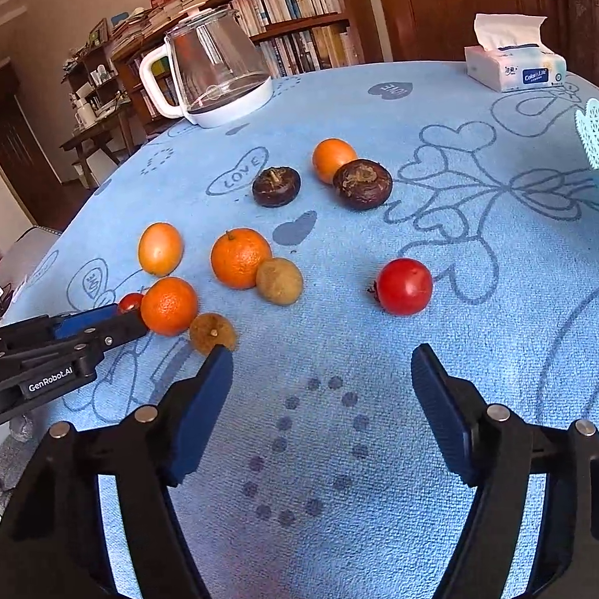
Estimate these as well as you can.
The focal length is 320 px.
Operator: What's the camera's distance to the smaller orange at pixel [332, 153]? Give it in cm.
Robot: 24
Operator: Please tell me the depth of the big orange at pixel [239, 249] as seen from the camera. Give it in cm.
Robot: 19
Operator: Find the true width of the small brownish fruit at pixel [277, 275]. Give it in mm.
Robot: 27
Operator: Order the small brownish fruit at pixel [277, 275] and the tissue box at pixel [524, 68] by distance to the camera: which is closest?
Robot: small brownish fruit
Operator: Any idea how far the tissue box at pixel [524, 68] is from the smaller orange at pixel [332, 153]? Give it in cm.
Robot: 30
